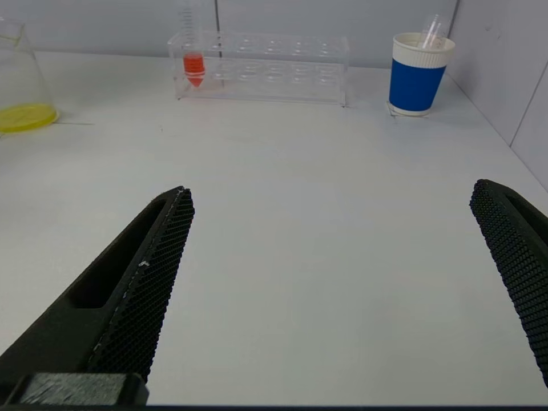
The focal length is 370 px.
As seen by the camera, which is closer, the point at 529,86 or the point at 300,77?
the point at 529,86

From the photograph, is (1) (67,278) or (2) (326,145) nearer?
(1) (67,278)

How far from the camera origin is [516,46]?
425 millimetres

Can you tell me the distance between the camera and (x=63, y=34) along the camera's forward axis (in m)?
0.67

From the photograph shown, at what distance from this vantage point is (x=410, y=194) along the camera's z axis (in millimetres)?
355

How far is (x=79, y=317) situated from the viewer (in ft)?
0.25

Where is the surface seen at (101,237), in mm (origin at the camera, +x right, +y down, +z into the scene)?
(-138, 26, 310)

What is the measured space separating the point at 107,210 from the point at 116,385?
0.30 metres

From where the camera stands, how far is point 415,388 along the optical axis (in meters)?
0.21

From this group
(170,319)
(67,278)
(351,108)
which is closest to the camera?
(170,319)

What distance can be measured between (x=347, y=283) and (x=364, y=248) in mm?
41

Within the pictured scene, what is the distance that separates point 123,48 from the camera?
0.68 m

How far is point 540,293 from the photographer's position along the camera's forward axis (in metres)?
0.08

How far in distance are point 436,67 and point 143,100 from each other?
38.7 centimetres

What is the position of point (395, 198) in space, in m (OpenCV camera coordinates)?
(0.117, -0.006, 0.349)

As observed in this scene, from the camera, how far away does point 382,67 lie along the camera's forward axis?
2.167 ft

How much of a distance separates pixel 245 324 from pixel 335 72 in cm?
46.1

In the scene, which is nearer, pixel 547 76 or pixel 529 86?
pixel 547 76

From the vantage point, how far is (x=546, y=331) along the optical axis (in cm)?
8.0

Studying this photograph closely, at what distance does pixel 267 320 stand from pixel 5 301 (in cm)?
17.6

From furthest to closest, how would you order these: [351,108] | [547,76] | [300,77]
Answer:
[300,77]
[351,108]
[547,76]

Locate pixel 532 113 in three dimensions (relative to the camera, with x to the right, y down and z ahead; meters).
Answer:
(0.287, -0.102, 0.389)
